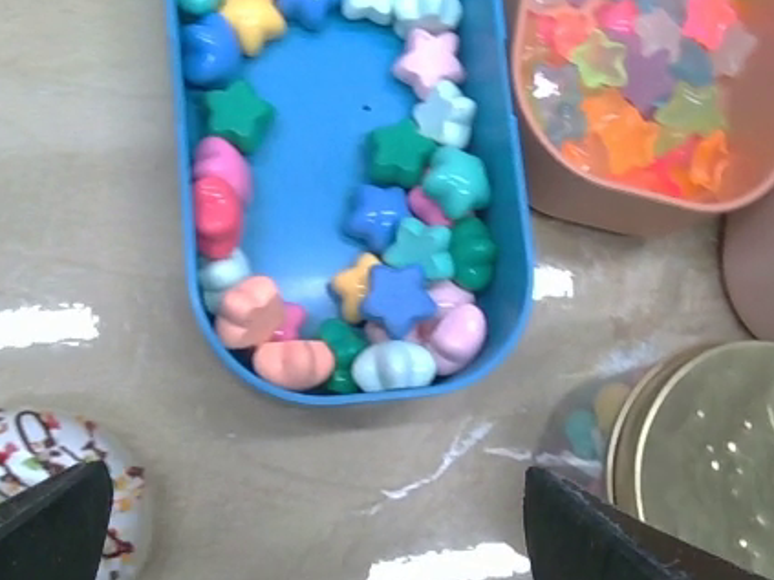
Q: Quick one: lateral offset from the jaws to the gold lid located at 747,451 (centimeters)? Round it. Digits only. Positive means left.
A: -12
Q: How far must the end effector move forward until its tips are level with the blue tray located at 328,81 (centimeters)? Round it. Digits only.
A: 16
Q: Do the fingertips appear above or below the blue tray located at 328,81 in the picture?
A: below
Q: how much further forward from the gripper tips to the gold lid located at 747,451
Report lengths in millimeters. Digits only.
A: 31
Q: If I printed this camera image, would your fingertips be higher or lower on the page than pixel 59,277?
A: lower
